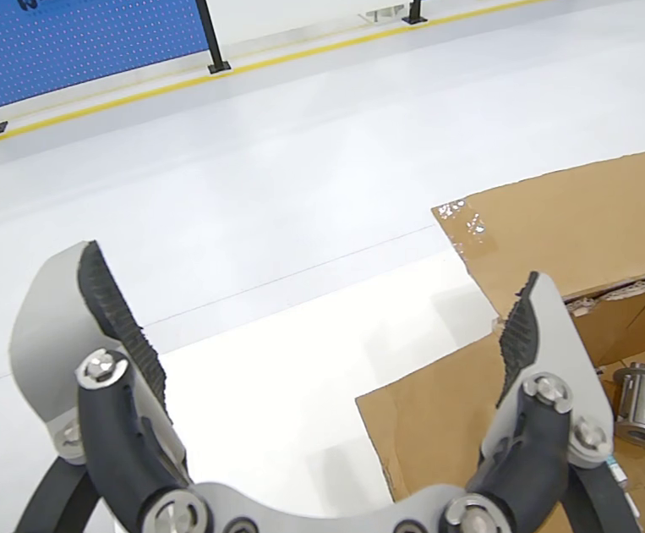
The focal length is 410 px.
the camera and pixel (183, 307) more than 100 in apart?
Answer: No.
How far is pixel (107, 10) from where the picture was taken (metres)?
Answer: 2.218 m.
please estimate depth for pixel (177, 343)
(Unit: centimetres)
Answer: 132.4 cm.
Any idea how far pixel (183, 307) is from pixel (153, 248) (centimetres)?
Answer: 35.2 cm.
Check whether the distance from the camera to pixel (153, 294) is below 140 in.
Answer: Yes.
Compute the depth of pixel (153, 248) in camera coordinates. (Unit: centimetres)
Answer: 161.2 cm.
